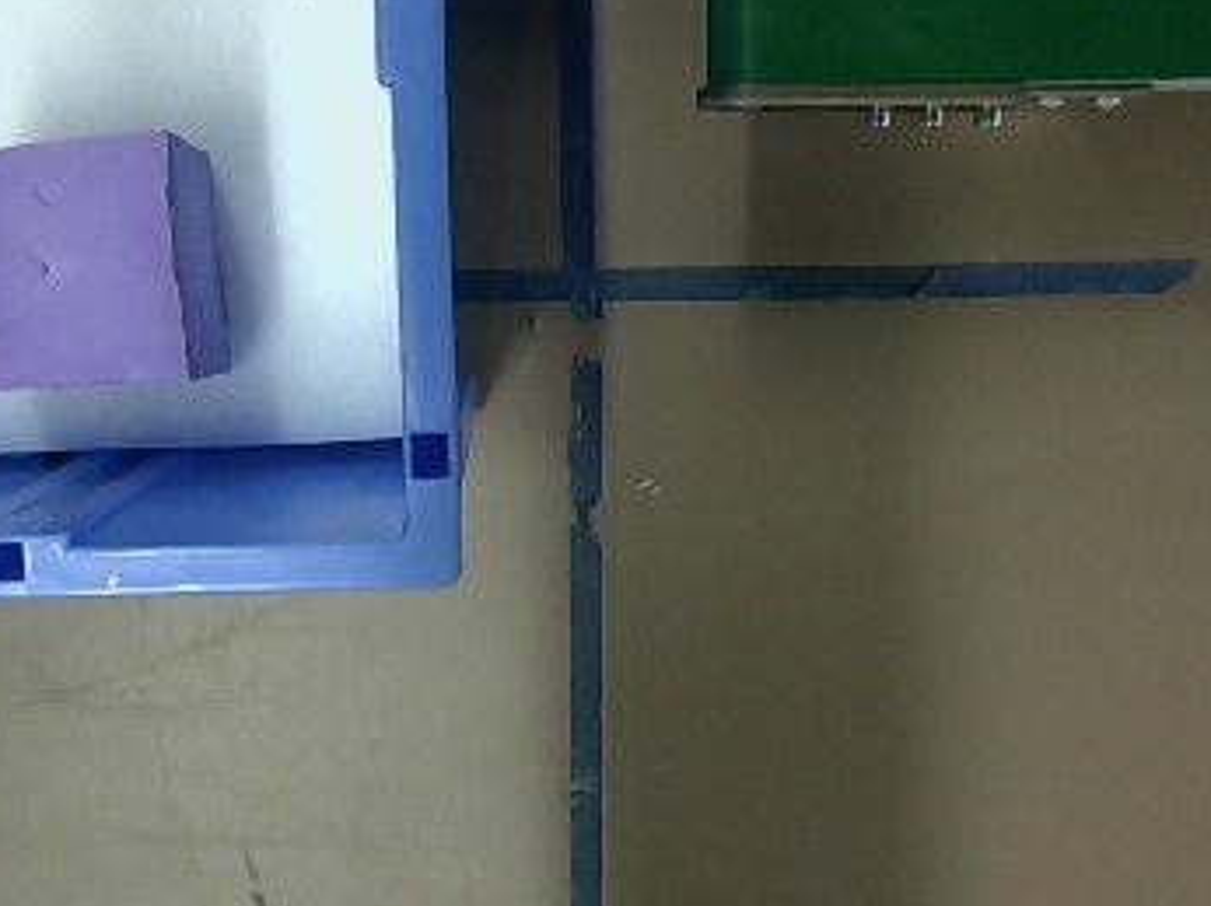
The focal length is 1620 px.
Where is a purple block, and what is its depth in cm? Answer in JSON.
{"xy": [82, 239], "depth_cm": 38.8}
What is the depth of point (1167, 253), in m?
0.479
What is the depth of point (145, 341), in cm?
39.1
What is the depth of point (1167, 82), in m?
0.406
